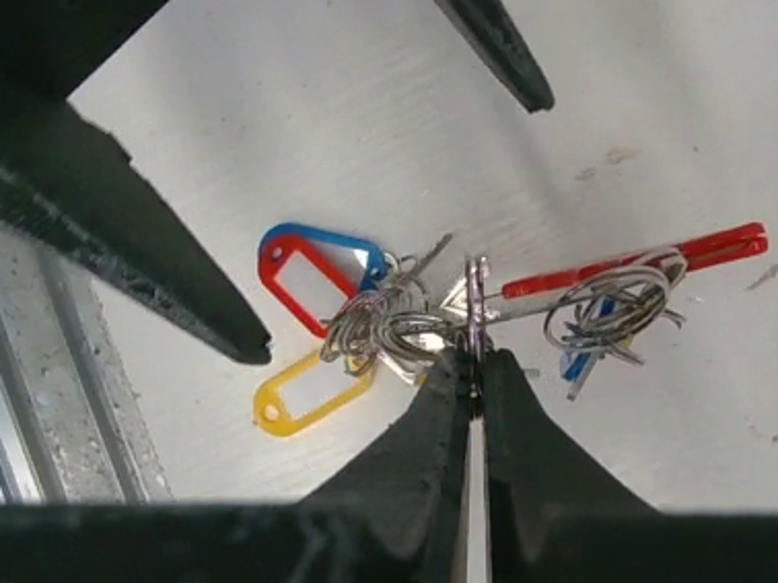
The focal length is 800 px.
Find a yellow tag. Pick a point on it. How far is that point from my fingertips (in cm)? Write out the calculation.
Where the fingertips would meet: at (479, 364), depth ≈ 14.9 cm
Yellow tag: at (311, 388), depth ≈ 29.6 cm
Forward = object depth - fingertip depth = 29.6 - 14.9 = 14.7 cm
Right of the fingertips ≈ -6.3 cm
Down from the fingertips ≈ 2.6 cm
Straight-line distance = √(forward² + right² + down²) = √(14.7² + (-6.3)² + 2.6²) = 16.2 cm
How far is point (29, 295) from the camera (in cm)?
30.9
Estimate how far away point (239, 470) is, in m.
0.297
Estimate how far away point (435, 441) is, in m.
0.096
